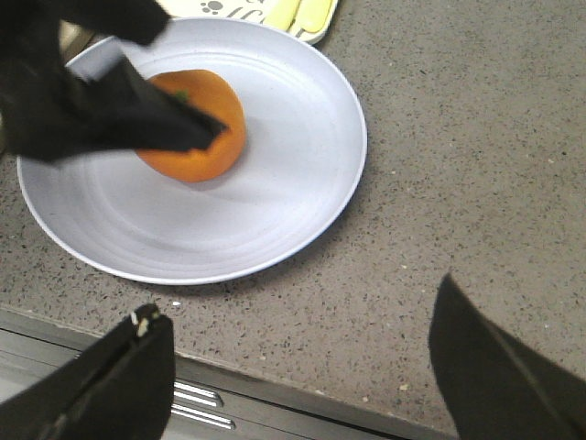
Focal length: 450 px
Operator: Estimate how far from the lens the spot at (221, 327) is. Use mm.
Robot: Roughly 263 mm
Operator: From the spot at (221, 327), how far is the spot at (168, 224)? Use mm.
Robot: Roughly 79 mm
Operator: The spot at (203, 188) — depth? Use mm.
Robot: Roughly 314 mm
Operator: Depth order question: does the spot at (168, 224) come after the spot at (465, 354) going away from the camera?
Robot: Yep
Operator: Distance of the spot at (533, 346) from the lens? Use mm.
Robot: Roughly 265 mm
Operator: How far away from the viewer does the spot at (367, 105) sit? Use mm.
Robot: Roughly 361 mm
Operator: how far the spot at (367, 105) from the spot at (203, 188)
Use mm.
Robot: Roughly 148 mm
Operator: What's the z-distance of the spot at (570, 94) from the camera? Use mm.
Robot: Roughly 376 mm
